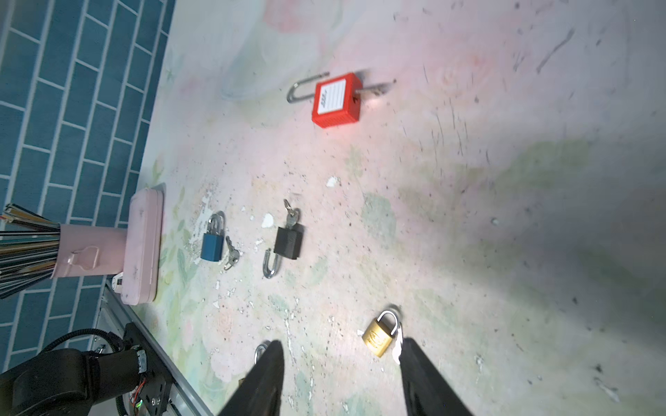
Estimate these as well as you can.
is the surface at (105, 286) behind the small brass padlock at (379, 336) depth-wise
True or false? true
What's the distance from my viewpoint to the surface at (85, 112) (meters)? 0.517 m
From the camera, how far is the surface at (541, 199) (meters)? 0.151 m
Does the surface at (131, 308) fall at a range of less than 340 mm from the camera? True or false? false
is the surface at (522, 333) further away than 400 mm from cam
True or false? false
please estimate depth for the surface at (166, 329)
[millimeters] 399 mm
